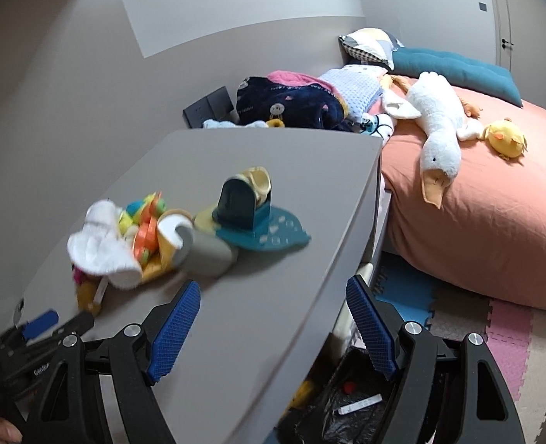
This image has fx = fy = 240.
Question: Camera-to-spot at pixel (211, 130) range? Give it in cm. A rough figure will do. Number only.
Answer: 48

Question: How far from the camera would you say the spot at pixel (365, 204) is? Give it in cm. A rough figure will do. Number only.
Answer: 28

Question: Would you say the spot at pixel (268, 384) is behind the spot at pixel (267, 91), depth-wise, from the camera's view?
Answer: No

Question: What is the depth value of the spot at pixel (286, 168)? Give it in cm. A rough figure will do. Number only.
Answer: 30

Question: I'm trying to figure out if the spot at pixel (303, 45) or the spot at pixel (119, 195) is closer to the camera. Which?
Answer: spot at pixel (119, 195)

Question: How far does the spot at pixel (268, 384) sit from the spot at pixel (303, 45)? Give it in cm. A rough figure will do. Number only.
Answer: 126

